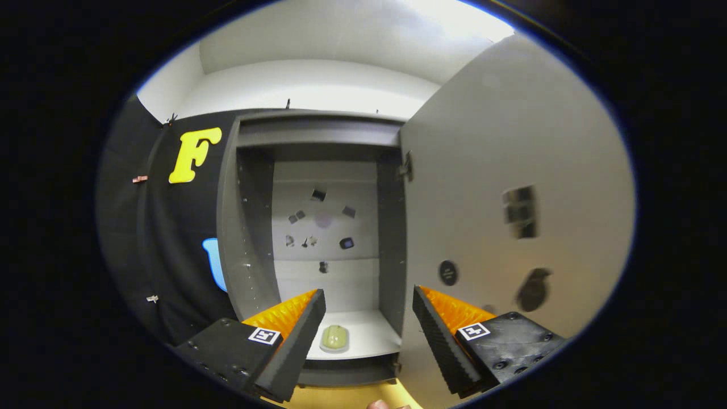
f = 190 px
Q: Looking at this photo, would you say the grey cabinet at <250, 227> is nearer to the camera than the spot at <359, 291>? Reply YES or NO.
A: YES.
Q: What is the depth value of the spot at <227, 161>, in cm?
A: Approx. 26.2 cm.
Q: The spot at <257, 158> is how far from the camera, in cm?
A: Approx. 40.5 cm.
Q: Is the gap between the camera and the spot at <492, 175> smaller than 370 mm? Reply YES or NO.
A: YES.
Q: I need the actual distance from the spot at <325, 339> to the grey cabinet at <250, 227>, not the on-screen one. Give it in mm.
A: Approx. 388 mm.
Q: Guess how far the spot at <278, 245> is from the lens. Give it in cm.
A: Approx. 54.1 cm.
